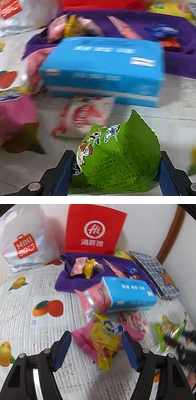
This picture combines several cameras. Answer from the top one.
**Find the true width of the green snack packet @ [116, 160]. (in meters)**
0.052 m

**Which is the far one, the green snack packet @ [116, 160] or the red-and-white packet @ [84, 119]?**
the red-and-white packet

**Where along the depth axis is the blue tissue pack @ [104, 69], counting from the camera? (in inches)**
7.5 in

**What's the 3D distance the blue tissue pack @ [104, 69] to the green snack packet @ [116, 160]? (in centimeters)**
12.8 cm

